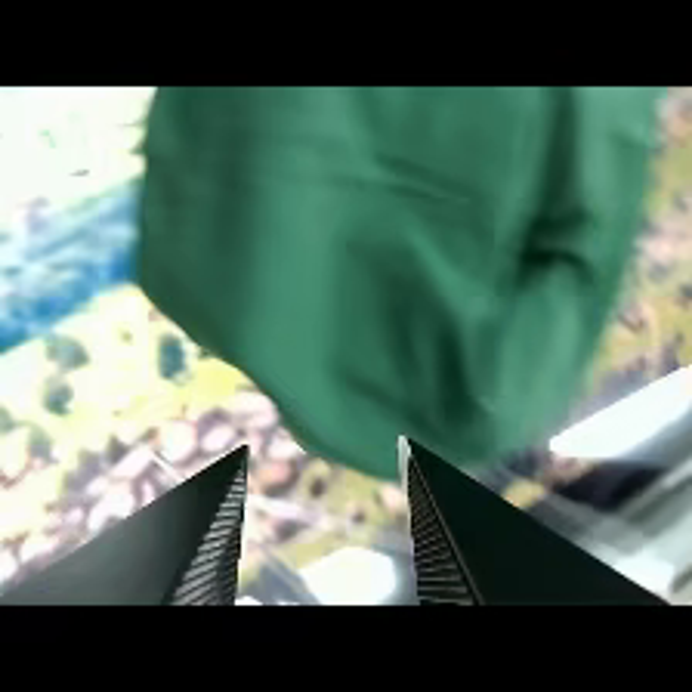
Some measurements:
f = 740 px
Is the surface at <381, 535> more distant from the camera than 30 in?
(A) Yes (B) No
(B)

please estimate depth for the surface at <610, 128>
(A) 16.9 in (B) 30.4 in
(A)

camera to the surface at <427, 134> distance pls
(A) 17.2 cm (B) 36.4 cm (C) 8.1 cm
(B)

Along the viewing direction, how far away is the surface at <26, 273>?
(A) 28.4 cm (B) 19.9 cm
(A)

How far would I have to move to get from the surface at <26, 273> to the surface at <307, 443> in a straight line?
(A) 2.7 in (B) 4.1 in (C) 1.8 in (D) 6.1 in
(D)

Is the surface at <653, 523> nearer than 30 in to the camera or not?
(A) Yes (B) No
(A)

